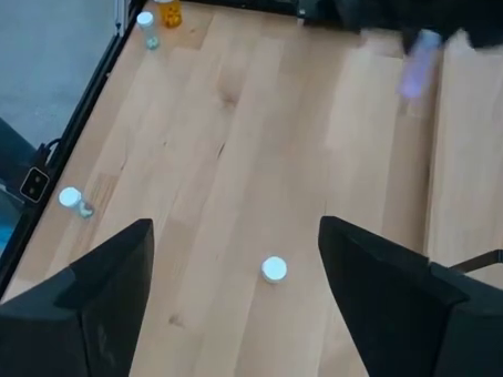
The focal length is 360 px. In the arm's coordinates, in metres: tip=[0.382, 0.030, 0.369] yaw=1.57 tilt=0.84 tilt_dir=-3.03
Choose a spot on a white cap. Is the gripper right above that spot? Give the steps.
White cap: pixel (273, 265)
Going straight down, the gripper lands at: (251, 325)
Error right in the picture: about 0.028 m
Error up in the picture: about 0.059 m
Picture right, in the arm's axes = (cos(yaw), sin(yaw)) = (cos(1.57), sin(1.57)) = (0.001, 1.000)
Picture up, in the arm's axes = (-sin(yaw), cos(yaw)) = (-1.000, 0.001)
Move = error right * picture right + error up * picture up = 0.028 * (0.001, 1.000) + 0.059 * (-1.000, 0.001) = (-0.059, 0.028) m
Target = tip + move = (0.382, 0.030) + (-0.059, 0.028) = (0.323, 0.058) m
Length of the move = sqrt((-0.059)^2 + 0.028^2) = 0.065 m
Lined up (within 0.02 m)? 0.065 >= 0.02, so no
